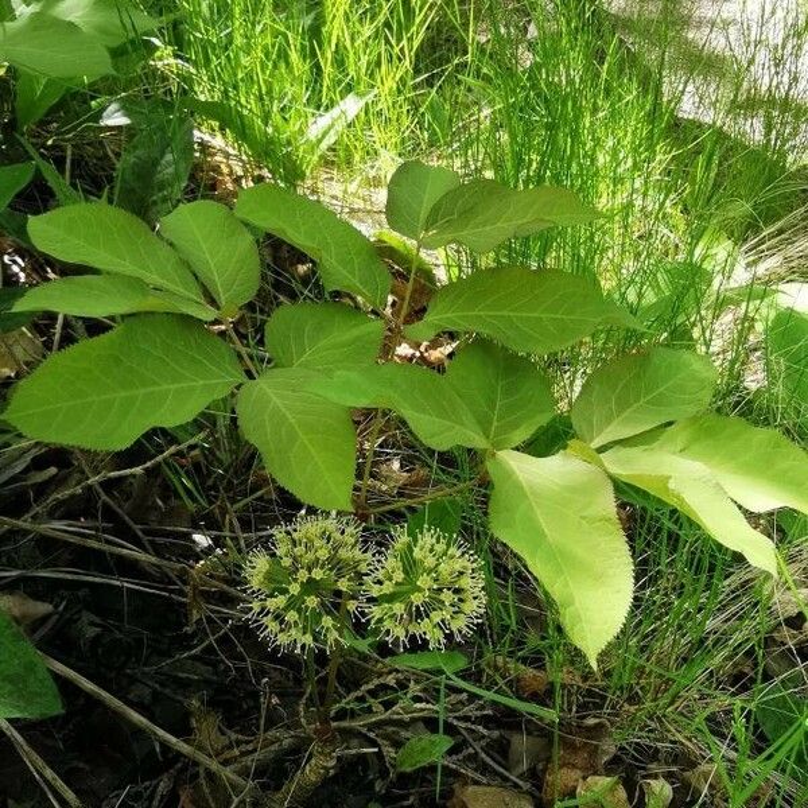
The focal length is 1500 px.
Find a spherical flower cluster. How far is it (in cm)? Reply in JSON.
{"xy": [307, 582], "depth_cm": 45.9}
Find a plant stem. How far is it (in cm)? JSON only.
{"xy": [387, 357], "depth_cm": 51.2}
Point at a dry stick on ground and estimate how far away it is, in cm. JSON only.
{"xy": [148, 725], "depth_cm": 49.5}
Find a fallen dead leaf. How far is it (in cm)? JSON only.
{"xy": [489, 797], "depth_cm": 52.8}
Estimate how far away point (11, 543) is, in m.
0.557
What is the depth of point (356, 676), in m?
0.555
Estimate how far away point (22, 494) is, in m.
0.583
